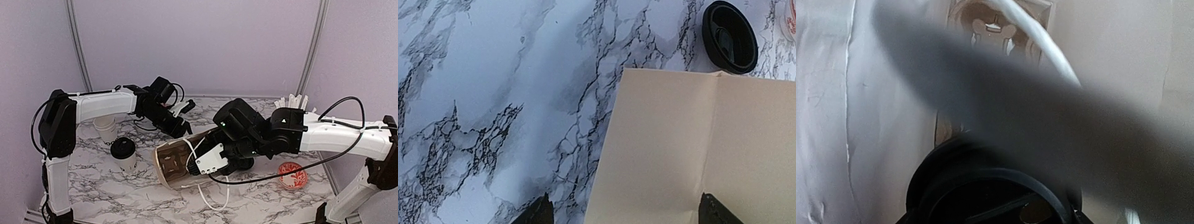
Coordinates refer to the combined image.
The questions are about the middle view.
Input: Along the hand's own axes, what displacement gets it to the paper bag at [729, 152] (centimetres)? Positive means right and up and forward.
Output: [4.9, 1.8, 1.6]
